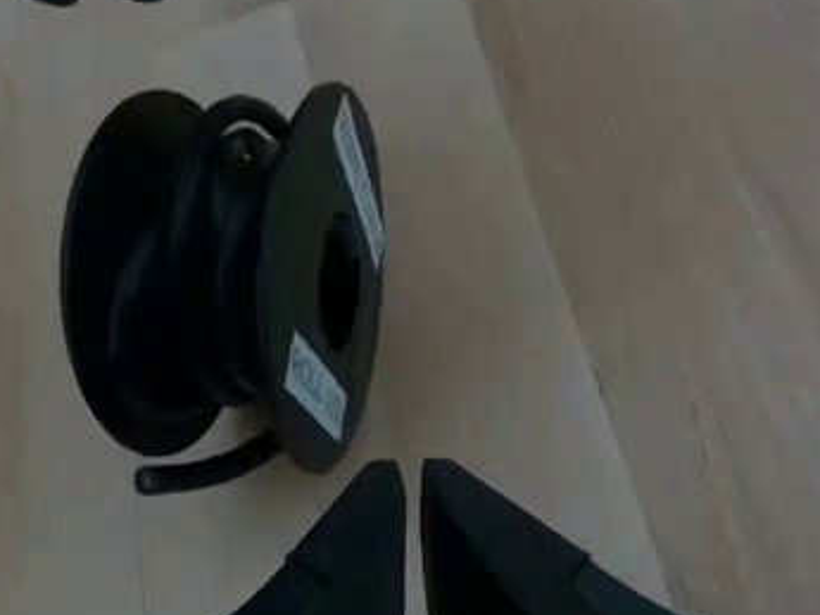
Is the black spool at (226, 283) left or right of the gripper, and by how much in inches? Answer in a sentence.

The TCP must translate sideways to align with the black spool at (226, 283), by 1.1 in to the left.

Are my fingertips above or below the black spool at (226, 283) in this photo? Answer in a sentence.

The fingertips appear below the black spool at (226, 283) in the photo.

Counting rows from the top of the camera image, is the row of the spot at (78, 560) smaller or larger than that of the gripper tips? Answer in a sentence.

The row number is larger for the spot at (78, 560).

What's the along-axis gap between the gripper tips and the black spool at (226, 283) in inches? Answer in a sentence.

The forward distance from the fingertips along the tool axis to the black spool at (226, 283) is 0.6 in.

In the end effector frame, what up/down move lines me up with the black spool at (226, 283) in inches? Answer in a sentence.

In the eye-in-hand camera, the up/down gap between the gripper's aim and the black spool at (226, 283) is 1.0 in up.

